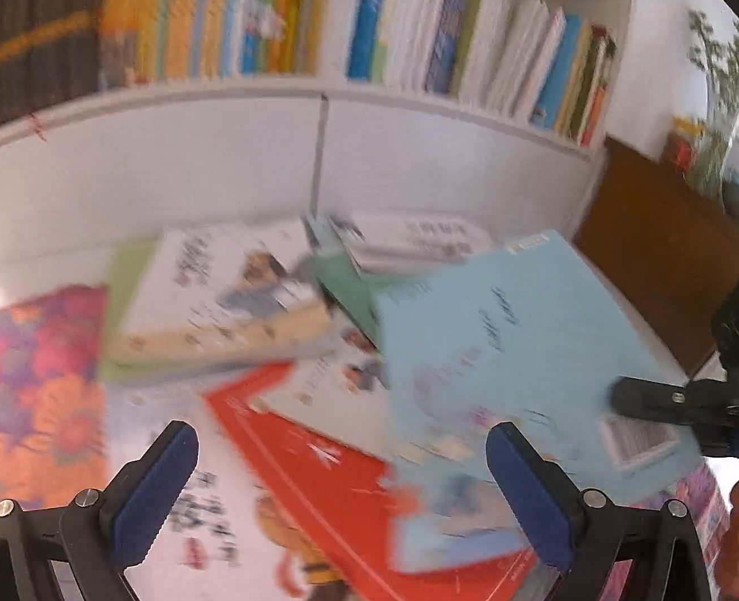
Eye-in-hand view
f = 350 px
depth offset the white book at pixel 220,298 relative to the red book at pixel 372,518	11.0 cm
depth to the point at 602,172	51.9 cm
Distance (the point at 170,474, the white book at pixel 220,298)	22.1 cm
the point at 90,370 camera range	20.1 cm
